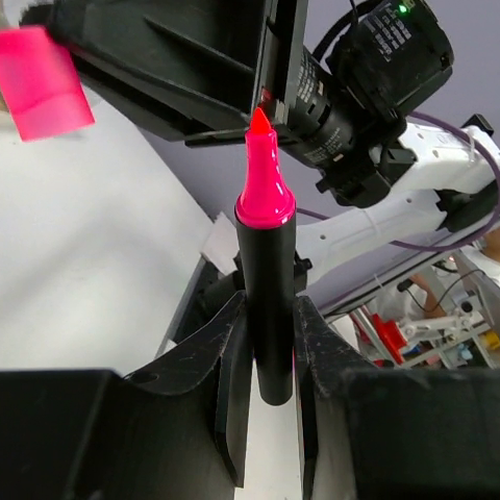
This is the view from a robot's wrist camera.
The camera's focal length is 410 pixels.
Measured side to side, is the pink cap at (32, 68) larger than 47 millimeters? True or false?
False

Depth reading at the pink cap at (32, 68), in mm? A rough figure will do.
Approximately 119 millimeters

